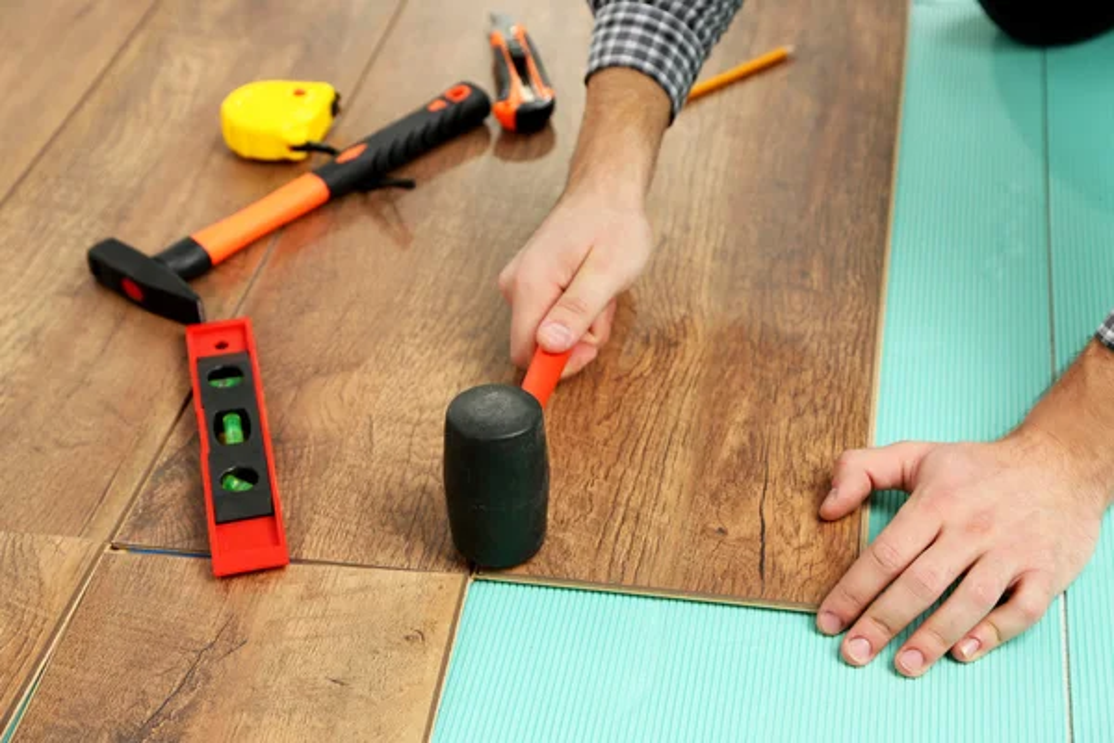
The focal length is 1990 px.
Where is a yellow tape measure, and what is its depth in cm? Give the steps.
Location: (277, 117)
Opposite edges: (221, 130), (338, 103)
Size in pixels = sqrt((338 - 221)**2 + (130 - 103)**2) = 120 px
Real size ~ 8.6 cm
Distance from the camera = focal length * real size / size in pixels = 1990 * 8.6 / 120 = 142.6 cm
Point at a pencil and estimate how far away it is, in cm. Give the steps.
Location: (741, 71)
Opposite edges: (689, 95), (791, 49)
Size in pixels = sqrt((791 - 689)**2 + (95 - 49)**2) = 112 px
Real size ~ 8.7 cm
Distance from the camera = focal length * real size / size in pixels = 1990 * 8.7 / 112 = 154.6 cm
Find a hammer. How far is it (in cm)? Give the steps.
Location: (281, 208)
Opposite edges: (114, 290), (485, 97)
Size in pixels = sqrt((485 - 114)**2 + (290 - 97)**2) = 418 px
Real size ~ 28.6 cm
Distance from the camera = focal length * real size / size in pixels = 1990 * 28.6 / 418 = 136.2 cm
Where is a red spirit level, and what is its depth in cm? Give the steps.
Location: (234, 450)
Opposite edges: (218, 322), (251, 571)
Size in pixels = sqrt((251 - 218)**2 + (571 - 322)**2) = 251 px
Real size ~ 14.8 cm
Distance from the camera = focal length * real size / size in pixels = 1990 * 14.8 / 251 = 117.3 cm
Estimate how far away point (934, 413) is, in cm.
124.2
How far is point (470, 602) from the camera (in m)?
1.133
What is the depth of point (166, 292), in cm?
128.2
